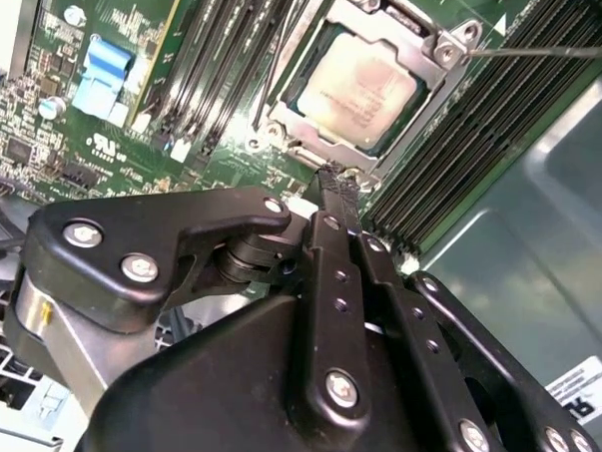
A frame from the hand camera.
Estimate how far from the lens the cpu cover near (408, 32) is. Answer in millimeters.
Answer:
Its depth is about 165 millimeters.
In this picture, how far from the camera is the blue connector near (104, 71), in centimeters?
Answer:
I'd estimate 17.6 centimeters.
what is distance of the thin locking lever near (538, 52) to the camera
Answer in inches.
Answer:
I'd say 5.3 inches.
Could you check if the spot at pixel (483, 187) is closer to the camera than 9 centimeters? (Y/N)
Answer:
N.
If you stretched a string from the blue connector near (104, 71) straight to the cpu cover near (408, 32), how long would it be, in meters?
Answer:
About 0.135 meters, straight-line.
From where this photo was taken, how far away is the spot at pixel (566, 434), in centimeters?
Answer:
The camera is 8.4 centimeters from the spot at pixel (566, 434).
